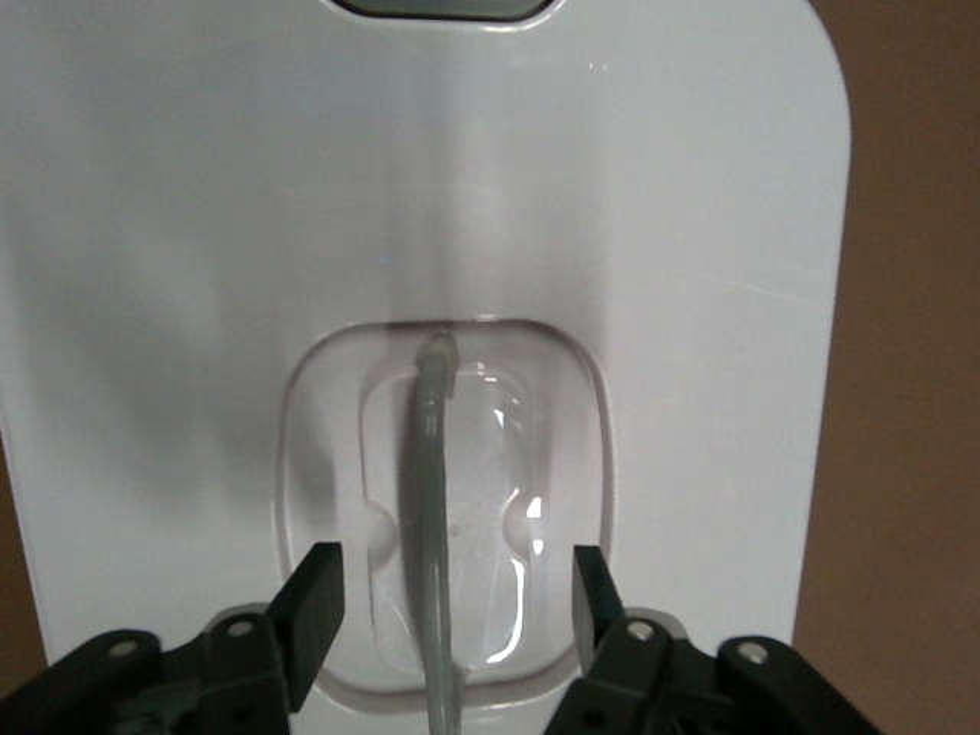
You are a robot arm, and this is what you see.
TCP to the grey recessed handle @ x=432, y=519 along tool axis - 28 mm.
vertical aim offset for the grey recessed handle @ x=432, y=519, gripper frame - Up 13 mm.
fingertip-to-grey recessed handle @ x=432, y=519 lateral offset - Left 10 mm.
